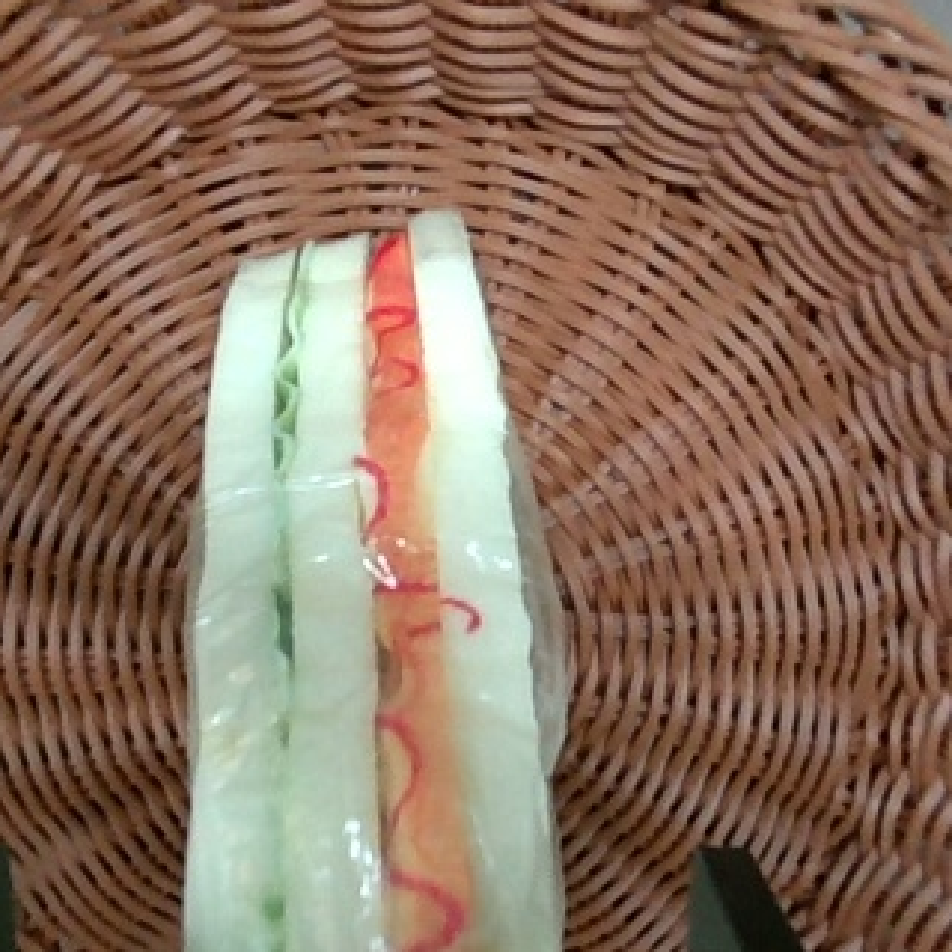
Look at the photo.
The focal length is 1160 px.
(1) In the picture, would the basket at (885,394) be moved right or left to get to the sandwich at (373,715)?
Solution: left
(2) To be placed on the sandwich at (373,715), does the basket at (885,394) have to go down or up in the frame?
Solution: down
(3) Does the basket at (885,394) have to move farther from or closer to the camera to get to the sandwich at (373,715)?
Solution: closer
